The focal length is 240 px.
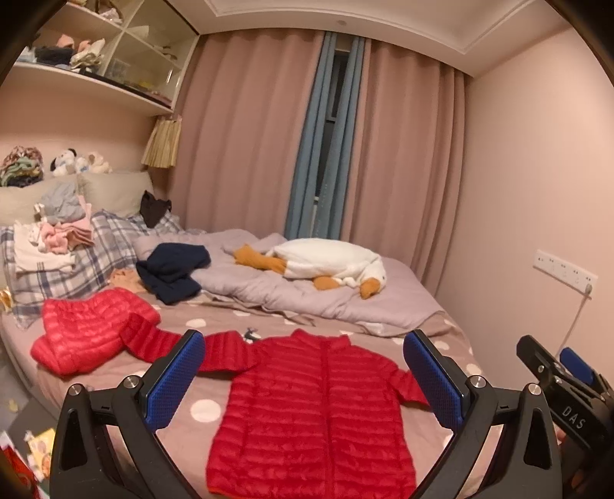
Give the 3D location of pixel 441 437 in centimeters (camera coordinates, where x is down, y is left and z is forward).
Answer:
(41.3, -32.2, 38.0)

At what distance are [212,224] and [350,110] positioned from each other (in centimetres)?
131.5

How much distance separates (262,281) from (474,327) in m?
1.25

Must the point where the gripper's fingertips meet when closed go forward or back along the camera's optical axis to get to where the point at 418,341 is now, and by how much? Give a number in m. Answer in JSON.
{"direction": "back", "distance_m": 0.027}

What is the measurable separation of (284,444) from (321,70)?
1.98 meters

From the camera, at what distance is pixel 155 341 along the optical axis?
0.53 meters

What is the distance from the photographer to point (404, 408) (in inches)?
19.04

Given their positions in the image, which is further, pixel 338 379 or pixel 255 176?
pixel 255 176

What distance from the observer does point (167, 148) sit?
138.6 cm

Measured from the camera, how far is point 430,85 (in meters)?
1.25

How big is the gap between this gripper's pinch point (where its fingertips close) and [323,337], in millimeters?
643

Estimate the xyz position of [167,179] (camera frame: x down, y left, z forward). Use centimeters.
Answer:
(-69.1, 113.2, 161.0)

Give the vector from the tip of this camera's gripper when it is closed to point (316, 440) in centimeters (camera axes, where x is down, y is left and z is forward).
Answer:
(29.0, -2.0, 21.5)

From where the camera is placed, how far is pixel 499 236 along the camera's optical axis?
101.8 cm

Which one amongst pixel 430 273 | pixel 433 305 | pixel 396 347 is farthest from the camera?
pixel 430 273

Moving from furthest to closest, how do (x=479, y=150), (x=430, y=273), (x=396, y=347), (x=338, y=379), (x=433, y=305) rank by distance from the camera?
1. (x=430, y=273)
2. (x=479, y=150)
3. (x=433, y=305)
4. (x=396, y=347)
5. (x=338, y=379)

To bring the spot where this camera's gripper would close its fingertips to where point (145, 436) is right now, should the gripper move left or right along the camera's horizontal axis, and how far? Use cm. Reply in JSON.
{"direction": "left", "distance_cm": 4.8}

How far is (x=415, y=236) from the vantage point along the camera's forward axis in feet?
5.20

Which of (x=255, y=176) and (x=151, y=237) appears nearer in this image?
(x=151, y=237)

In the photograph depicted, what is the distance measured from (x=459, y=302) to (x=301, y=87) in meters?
1.87

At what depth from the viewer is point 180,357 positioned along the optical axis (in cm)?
8.9

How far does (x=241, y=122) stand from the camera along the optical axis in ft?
4.82

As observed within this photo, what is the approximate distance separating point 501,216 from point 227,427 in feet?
5.09

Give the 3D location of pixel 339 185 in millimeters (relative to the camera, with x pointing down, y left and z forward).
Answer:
(-526, -222, 1531)

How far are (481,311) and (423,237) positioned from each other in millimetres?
727

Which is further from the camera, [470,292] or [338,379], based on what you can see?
[470,292]

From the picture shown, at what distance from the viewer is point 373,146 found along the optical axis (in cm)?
143.7
